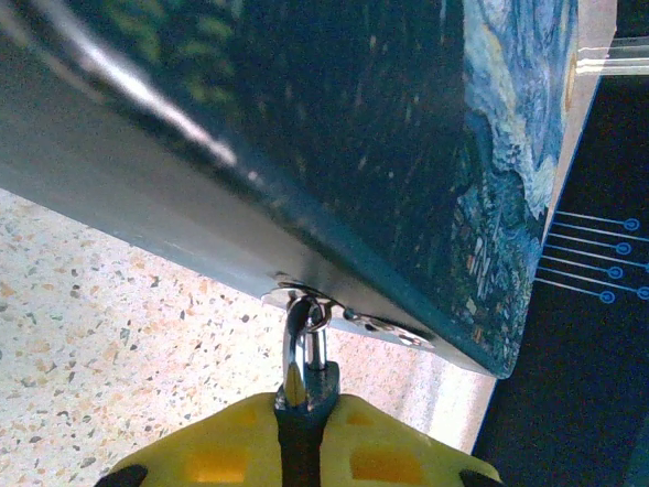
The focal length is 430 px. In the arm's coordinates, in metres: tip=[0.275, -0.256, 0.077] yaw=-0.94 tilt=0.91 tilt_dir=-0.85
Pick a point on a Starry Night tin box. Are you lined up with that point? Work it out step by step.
Starry Night tin box: at (385, 144)
Where the gripper would land if it went straight down: (135, 324)
Offset right in the image ≈ -0.005 m, ignoring height (the point only appears right of the landing spot because of the viewpoint)
Offset up in the image ≈ 0.059 m
Image right, in the arm's axes = (cos(yaw), sin(yaw)) = (cos(-0.94), sin(-0.94)) = (0.590, -0.808)
Image up, in the arm's axes = (-sin(yaw), cos(yaw)) = (0.808, 0.590)
Move = offset right · image right + offset up · image up = -0.005 · (0.590, -0.808) + 0.059 · (0.808, 0.590) = (0.045, 0.039) m
Target = tip + move = (0.275, -0.256) + (0.045, 0.039) = (0.320, -0.217) m
Length of the move = √(0.045² + 0.039²) = 0.060 m
Lined up (within 0.02 m)? 0.060 ≥ 0.02, so no
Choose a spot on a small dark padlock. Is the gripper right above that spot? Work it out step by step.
Small dark padlock: at (310, 388)
Where the gripper would land if it went straight down: (135, 324)
Offset right in the image ≈ -0.004 m
Offset up in the image ≈ 0.014 m, ignoring height (the point only appears below the landing spot because of the viewpoint)
Image right, in the arm's axes = (cos(yaw), sin(yaw)) = (cos(-0.94), sin(-0.94)) = (0.590, -0.808)
Image up, in the arm's axes = (-sin(yaw), cos(yaw)) = (0.808, 0.590)
Move = offset right · image right + offset up · image up = -0.004 · (0.590, -0.808) + 0.014 · (0.808, 0.590) = (0.009, 0.011) m
Target = tip + move = (0.275, -0.256) + (0.009, 0.011) = (0.284, -0.245) m
Length of the move = √(0.009² + 0.011²) = 0.014 m
Lined up (within 0.02 m)? 0.014 < 0.02, so yes
